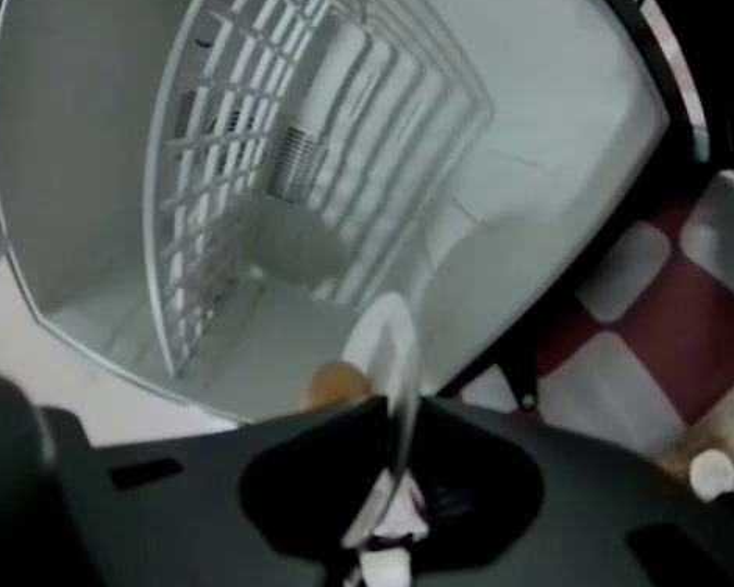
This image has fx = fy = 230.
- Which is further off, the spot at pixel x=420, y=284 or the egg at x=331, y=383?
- The spot at pixel x=420, y=284
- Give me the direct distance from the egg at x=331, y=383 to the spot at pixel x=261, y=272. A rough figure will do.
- 264 millimeters
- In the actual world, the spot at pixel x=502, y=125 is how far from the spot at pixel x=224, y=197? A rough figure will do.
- 268 millimeters
